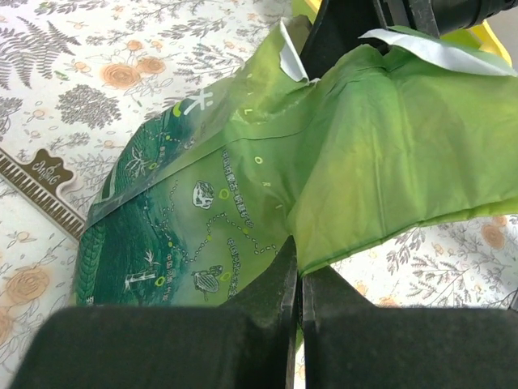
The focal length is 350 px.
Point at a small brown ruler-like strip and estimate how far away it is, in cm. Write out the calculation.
Pixel: (37, 177)
Endpoints: (19, 193), (51, 155)
Size in pixels = √((51 − 19)² + (193 − 155)²) = 50 px
Physical size ≈ 4.4 cm
Depth = focal length × physical size ÷ size in pixels = 350 × 4.4 ÷ 50 = 30.8 cm
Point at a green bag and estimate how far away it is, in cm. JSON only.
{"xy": [373, 151], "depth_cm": 11.7}
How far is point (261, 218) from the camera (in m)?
0.160
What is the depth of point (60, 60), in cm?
38.9
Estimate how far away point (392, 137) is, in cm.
11.8
